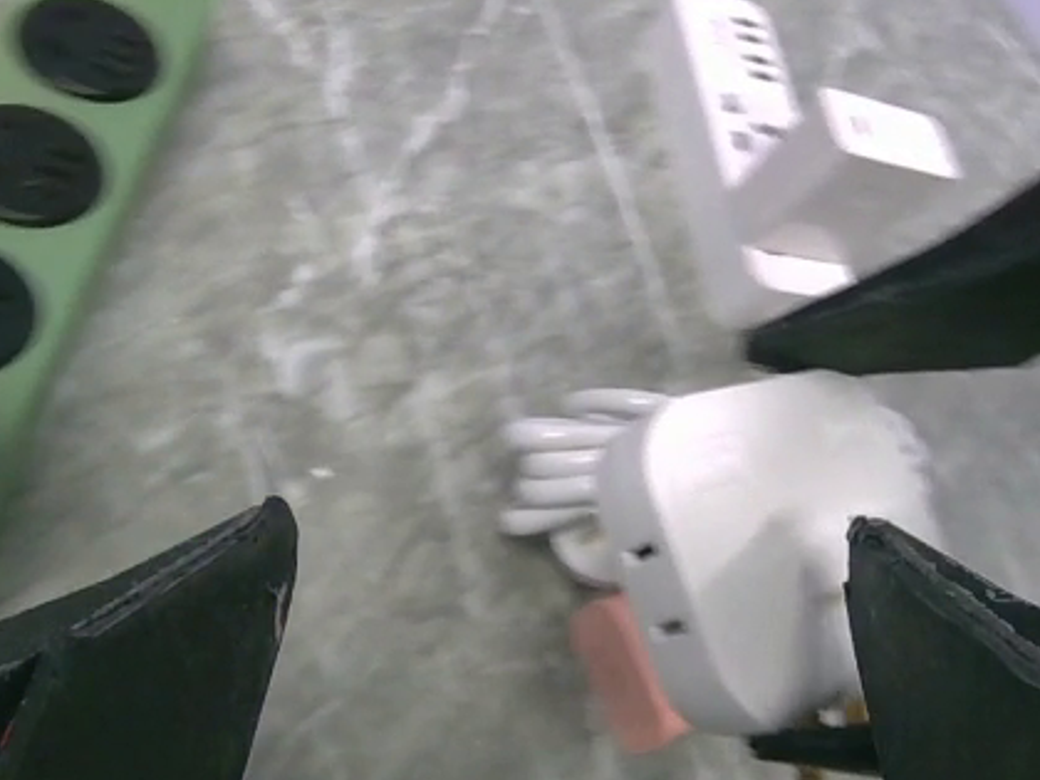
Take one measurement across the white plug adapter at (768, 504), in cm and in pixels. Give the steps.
Real span ≈ 5.4 cm
Edge pixels: (729, 389), (836, 701)
Apparent span = sqrt((836 - 729)^2 + (701 - 389)^2) = 330 px
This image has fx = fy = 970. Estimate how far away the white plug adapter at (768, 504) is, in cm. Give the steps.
Depth = focal length * real span / apparent span = 970 * 5.4 / 330 = 15.9 cm
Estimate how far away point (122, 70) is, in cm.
26.1
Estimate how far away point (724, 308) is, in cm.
36.8
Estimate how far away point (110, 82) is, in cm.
25.8
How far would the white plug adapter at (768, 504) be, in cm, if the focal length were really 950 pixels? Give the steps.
Depth = focal length * real span / apparent span = 950 * 5.4 / 330 = 15.5 cm
